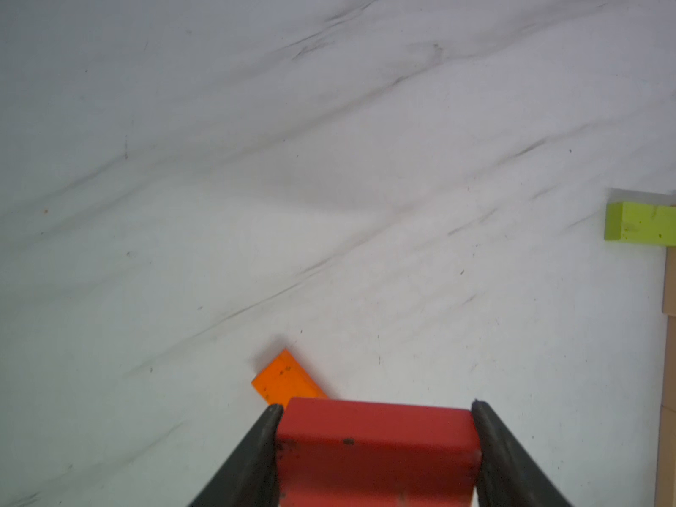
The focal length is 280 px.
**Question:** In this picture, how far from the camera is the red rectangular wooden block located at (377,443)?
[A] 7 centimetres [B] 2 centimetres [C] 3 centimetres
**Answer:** [A] 7 centimetres

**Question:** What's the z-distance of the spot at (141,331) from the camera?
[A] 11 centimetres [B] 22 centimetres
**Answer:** [B] 22 centimetres

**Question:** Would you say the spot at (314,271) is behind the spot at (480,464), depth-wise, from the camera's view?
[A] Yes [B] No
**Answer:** [A] Yes

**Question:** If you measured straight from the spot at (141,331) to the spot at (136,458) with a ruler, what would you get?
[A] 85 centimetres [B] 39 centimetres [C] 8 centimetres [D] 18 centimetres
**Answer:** [C] 8 centimetres

